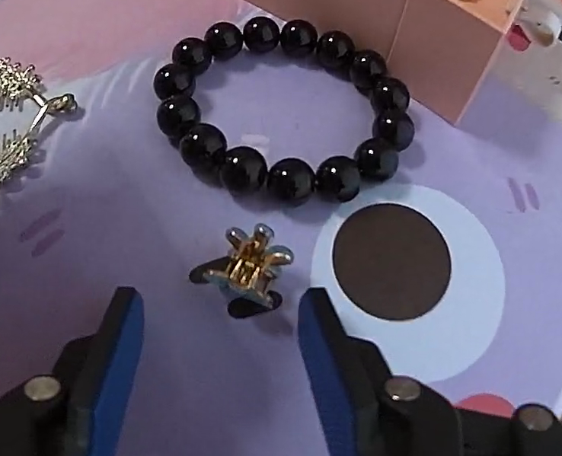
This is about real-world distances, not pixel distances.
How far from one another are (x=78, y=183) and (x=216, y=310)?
6.4 centimetres

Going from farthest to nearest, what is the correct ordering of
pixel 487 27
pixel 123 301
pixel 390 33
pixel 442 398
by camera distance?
1. pixel 390 33
2. pixel 487 27
3. pixel 123 301
4. pixel 442 398

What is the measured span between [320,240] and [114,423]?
3.40 inches

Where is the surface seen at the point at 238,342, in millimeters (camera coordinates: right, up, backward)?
(-11, -33, -129)

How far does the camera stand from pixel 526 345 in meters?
0.136

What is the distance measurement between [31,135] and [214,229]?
0.252 ft

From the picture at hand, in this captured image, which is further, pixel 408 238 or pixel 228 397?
pixel 408 238

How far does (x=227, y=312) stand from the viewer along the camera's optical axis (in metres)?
0.133

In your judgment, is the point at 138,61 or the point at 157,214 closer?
the point at 157,214

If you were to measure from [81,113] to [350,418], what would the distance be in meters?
0.142

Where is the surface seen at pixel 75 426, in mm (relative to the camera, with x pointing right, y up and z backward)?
(-33, -34, -68)

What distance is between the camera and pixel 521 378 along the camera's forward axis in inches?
5.16

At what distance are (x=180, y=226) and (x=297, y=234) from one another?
0.036 metres

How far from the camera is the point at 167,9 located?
0.189 metres

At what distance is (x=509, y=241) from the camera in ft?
0.500

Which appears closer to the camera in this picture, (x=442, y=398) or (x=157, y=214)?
(x=442, y=398)

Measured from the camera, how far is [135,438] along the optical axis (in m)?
0.114

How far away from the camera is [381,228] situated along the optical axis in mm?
150

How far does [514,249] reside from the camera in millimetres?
151

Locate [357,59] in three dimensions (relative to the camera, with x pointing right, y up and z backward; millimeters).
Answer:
(30, 63, -168)

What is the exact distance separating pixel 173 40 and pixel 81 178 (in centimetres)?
7.4

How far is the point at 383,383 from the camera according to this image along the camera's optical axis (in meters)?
0.082

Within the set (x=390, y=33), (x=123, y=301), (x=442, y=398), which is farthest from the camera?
(x=390, y=33)
